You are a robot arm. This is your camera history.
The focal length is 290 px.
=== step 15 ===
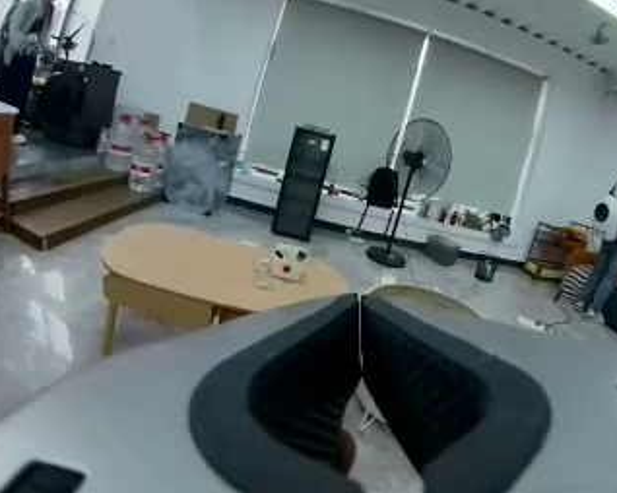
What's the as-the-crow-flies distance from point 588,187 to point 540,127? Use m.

1.23 m.

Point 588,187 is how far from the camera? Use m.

3.01 m.

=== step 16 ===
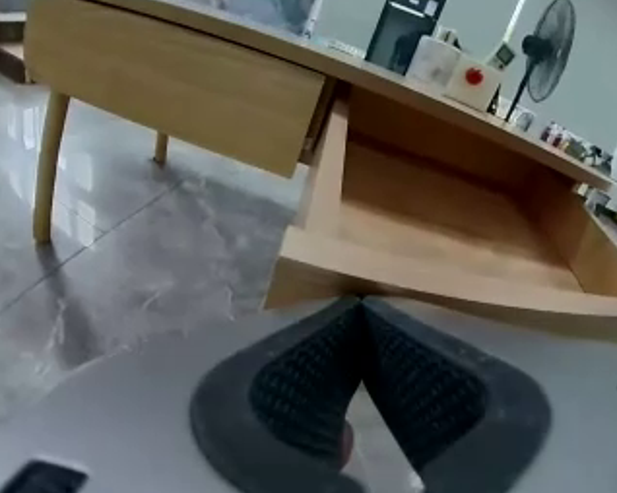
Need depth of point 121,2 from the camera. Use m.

0.21 m.

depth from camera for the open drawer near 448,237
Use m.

0.27 m.

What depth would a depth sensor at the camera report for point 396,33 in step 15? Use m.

2.74 m.

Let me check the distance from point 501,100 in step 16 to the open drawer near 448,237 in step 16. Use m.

2.89 m.

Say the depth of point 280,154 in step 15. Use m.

3.39 m.

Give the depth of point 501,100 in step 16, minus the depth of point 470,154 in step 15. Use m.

-1.01 m.

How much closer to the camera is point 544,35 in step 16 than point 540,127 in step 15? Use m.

1.59 m.

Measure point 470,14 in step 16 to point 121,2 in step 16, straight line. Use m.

2.93 m.

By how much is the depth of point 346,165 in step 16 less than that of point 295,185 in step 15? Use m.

2.46 m.

